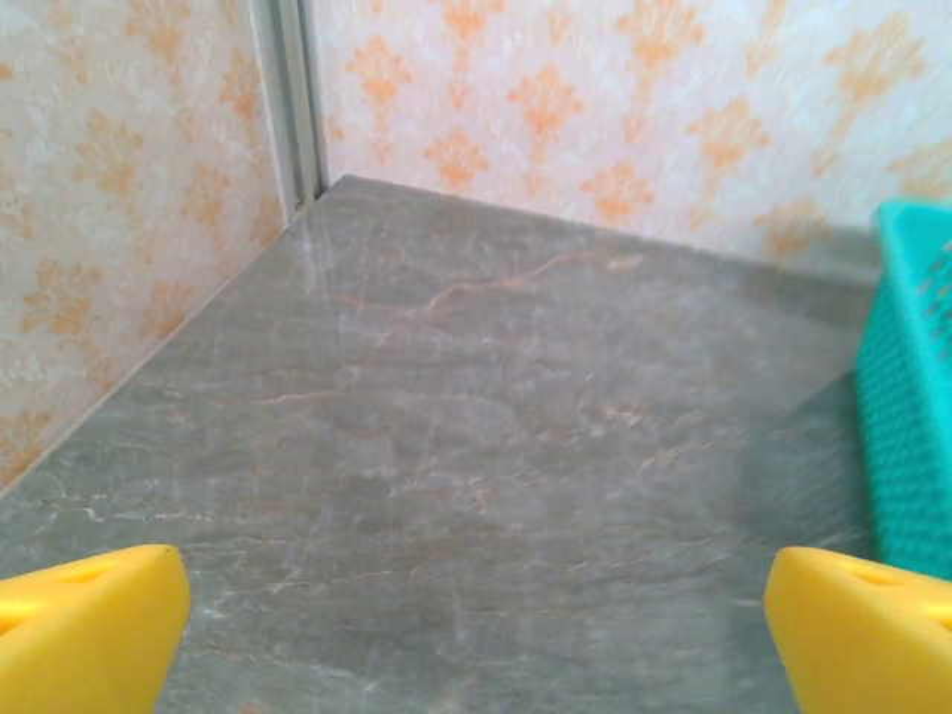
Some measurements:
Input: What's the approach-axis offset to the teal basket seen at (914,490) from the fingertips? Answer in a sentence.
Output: Along where the gripper points, the separation between its tips and the teal basket seen at (914,490) is 13.7 centimetres.
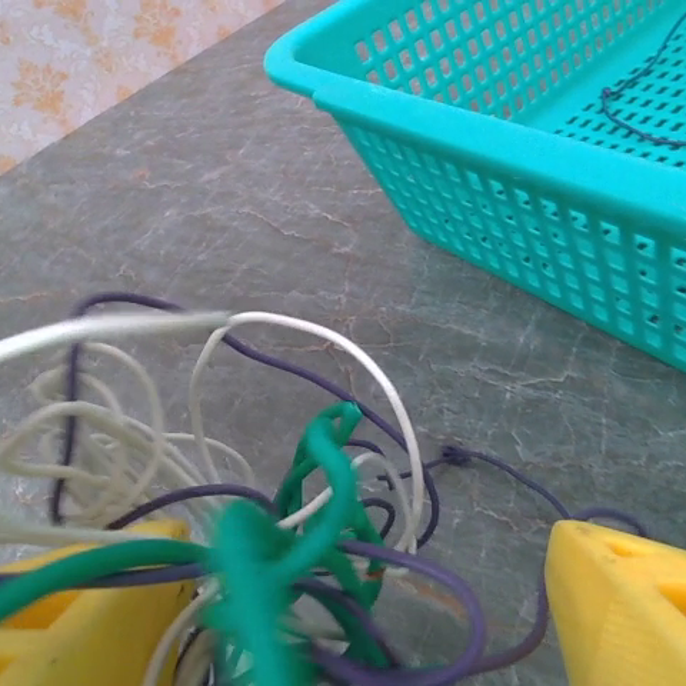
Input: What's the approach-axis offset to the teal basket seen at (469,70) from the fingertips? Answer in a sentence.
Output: Along where the gripper points, the separation between its tips and the teal basket seen at (469,70) is 25.3 centimetres.
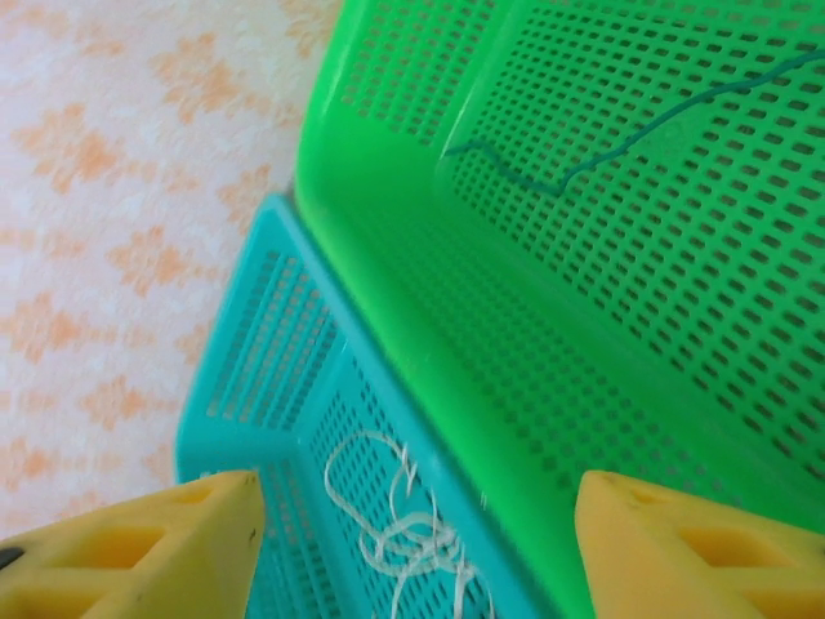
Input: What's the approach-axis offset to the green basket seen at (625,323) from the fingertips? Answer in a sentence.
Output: Along where the gripper points, the separation between its tips and the green basket seen at (625,323) is 13.8 centimetres.
